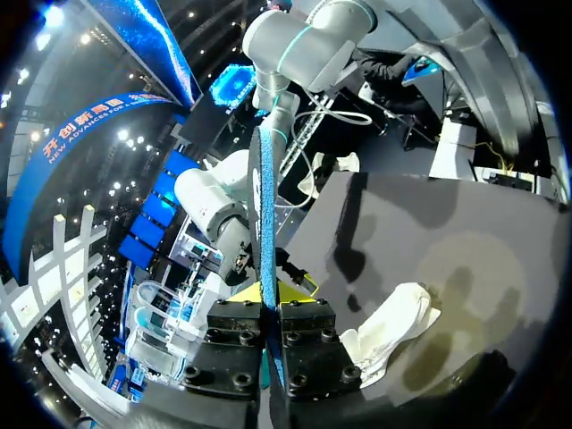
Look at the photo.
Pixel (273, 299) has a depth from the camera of 0.1m.
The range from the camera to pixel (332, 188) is 0.9m.
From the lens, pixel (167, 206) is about 5.6m away.
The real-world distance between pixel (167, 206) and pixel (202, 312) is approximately 3.6m.
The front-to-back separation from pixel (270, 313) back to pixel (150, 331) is 3.7m.
